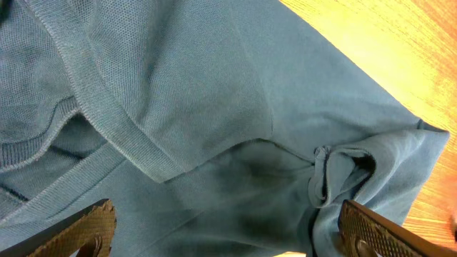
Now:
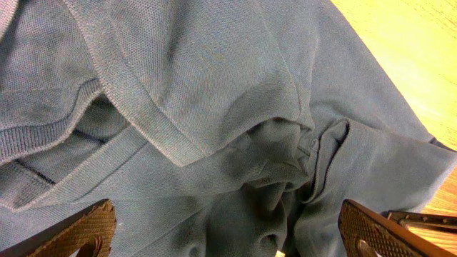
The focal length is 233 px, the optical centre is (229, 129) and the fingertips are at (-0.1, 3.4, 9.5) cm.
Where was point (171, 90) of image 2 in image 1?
[149, 108]
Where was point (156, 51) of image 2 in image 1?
[134, 72]
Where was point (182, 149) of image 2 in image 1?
[160, 165]
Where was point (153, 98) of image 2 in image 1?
[131, 116]
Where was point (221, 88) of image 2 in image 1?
[199, 107]
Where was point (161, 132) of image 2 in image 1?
[138, 149]
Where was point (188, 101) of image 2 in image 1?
[167, 119]
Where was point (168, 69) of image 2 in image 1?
[146, 89]
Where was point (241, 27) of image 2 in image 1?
[219, 49]
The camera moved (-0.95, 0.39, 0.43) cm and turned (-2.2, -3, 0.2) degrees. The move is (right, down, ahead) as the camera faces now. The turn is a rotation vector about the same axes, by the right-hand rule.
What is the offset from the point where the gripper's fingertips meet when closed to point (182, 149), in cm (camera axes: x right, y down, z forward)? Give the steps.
Same point in image 1: (160, 165)
Lens distortion: small
Corrected for the turn = (160, 165) rotated by (2.2, 3, -0.2) degrees = (174, 156)
Disparity in x = 174 - 182 = -8 px, too small to triangulate
Depth ≈ 15.8 cm
Right of the camera = (x - centre x) * depth / focal length = (182 - 229) * 15.8 / 233 = -3.2 cm
Down from the camera = (y - centre y) * depth / focal length = (149 - 129) * 15.8 / 233 = 1.4 cm
From the fingertips = (right, down, depth) - fingertips = (-3.2, 1.4, 15.8) - (-0.1, 3.4, 9.5) = (-3.1, -2.0, 6.3) cm
Between the fingers? no
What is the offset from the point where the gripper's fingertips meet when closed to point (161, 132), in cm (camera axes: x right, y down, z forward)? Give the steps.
Same point in image 1: (138, 149)
Lens distortion: small
Corrected for the turn = (138, 149) rotated by (2.2, 3, -0.2) degrees = (152, 140)
Disparity in x = 152 - 161 = -9 px, too small to triangulate
Depth ≈ 14.7 cm
Right of the camera = (x - centre x) * depth / focal length = (161 - 229) * 14.7 / 233 = -4.3 cm
Down from the camera = (y - centre y) * depth / focal length = (132 - 129) * 14.7 / 233 = 0.2 cm
From the fingertips = (right, down, depth) - fingertips = (-4.3, 0.2, 14.7) - (-0.1, 3.4, 9.5) = (-4.2, -3.2, 5.2) cm
Between the fingers? no
